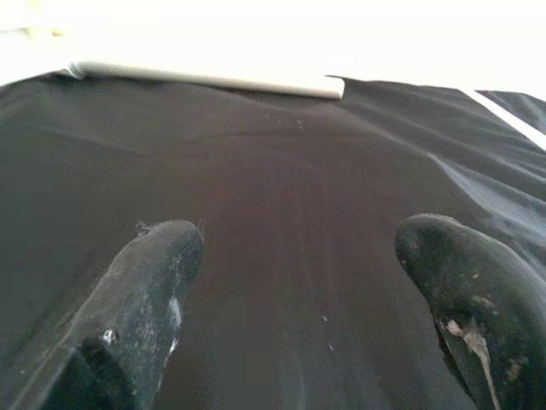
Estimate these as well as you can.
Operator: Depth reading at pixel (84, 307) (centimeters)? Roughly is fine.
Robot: 6 centimetres
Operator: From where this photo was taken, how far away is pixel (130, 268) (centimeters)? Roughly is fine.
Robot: 7 centimetres
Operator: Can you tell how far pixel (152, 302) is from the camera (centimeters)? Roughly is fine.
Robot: 7 centimetres
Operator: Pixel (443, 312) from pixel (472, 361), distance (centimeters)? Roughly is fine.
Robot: 1 centimetre
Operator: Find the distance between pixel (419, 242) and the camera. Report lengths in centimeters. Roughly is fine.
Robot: 9 centimetres
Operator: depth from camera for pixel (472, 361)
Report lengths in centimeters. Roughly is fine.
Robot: 7 centimetres
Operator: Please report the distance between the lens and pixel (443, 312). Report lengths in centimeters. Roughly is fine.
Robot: 8 centimetres
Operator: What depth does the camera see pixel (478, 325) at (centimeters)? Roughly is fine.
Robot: 7 centimetres
